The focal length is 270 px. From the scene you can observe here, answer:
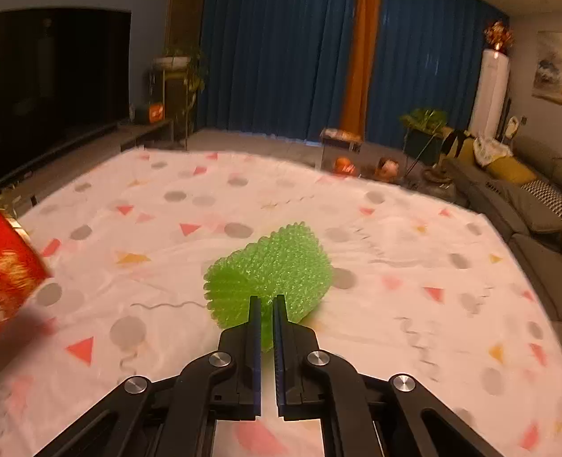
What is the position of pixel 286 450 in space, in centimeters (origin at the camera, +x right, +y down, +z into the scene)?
(0.6, 13.2, 12.6)

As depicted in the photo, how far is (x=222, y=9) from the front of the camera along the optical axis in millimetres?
2367

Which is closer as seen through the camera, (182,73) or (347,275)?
(347,275)

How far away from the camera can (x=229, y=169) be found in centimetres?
46.3

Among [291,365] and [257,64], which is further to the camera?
[257,64]

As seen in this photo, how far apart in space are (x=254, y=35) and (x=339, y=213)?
3.03 meters

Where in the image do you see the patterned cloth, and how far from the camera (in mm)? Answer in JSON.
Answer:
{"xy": [402, 259], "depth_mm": 304}

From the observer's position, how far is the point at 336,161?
1.14m

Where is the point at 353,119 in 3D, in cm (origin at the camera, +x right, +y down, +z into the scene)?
(81.1, -119.9, 280.5)

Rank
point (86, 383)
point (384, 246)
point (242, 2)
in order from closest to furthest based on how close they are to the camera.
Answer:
point (86, 383), point (384, 246), point (242, 2)

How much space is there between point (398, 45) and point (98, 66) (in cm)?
280.8

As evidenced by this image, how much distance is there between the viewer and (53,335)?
15.5 centimetres

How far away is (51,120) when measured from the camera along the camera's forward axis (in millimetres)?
990

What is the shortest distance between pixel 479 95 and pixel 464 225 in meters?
3.02

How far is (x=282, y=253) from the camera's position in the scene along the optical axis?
0.17 m

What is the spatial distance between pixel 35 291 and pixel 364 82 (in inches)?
123.27

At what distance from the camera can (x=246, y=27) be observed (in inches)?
97.31

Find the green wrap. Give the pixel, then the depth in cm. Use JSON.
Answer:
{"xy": [268, 275], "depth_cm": 15.4}

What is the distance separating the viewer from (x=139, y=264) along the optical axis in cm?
24.5
